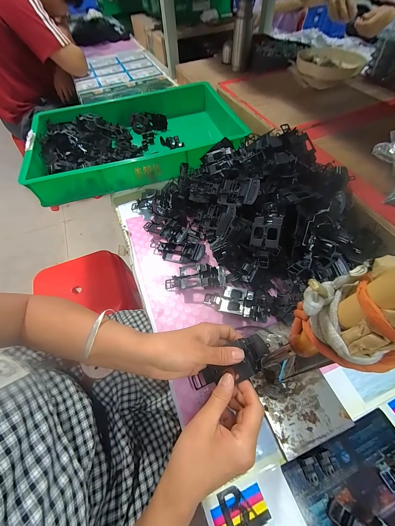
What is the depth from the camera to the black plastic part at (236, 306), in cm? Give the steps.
Edge pixels: (205, 294), (269, 313)
Physical span across the line of sight ≈ 11.2 cm
Span in the image = √((269 - 205)² + (313 - 294)²) = 67 px
Focal length ≈ 210 px
Depth = focal length · physical span / span in the image = 210 · 11.2 / 67 = 35.1 cm
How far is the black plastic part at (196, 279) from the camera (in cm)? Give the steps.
Edge pixels: (165, 280), (226, 277)
Physical span across the line of sight ≈ 11.0 cm
Span in the image = √((226 - 165)² + (280 - 277)²) = 61 px
Depth = focal length · physical span / span in the image = 210 · 11.0 / 61 = 37.9 cm
